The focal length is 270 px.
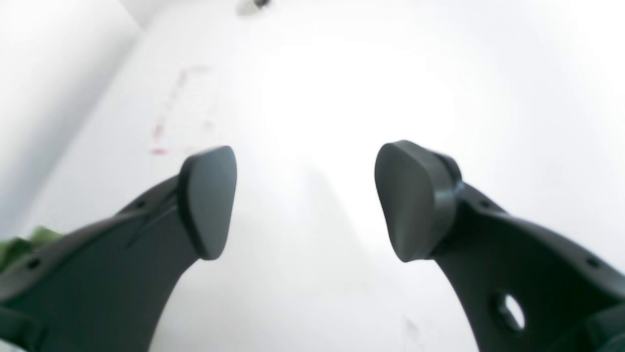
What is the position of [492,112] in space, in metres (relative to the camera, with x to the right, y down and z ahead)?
(0.156, -0.059, 0.235)

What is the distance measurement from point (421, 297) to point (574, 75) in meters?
0.235

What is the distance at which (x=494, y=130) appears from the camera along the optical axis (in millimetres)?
227

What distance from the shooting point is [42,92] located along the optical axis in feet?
1.392

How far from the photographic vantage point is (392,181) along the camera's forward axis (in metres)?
0.091

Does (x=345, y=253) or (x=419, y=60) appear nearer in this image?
(x=345, y=253)

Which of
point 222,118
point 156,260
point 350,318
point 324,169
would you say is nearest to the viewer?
point 156,260

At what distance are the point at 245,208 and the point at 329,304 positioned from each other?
0.120 meters

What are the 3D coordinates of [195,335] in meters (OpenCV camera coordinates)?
(-0.097, 0.124, 0.209)

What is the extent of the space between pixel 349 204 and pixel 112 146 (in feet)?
1.181

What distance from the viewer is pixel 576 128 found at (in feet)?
0.682

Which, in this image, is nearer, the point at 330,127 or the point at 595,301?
the point at 595,301

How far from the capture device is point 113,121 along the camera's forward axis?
41.5 centimetres

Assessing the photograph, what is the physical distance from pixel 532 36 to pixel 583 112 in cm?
10.2

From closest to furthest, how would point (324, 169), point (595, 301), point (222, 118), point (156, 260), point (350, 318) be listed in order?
point (595, 301)
point (156, 260)
point (350, 318)
point (324, 169)
point (222, 118)

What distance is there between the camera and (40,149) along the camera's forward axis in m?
0.428

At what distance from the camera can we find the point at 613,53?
22.7 cm

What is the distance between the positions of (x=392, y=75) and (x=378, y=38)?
0.073m

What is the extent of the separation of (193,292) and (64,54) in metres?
0.499

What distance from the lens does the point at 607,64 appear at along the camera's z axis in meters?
0.223

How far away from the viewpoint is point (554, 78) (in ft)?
0.764

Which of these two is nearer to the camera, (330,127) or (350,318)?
(350,318)

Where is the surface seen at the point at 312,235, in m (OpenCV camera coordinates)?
(-0.004, 0.048, 0.225)
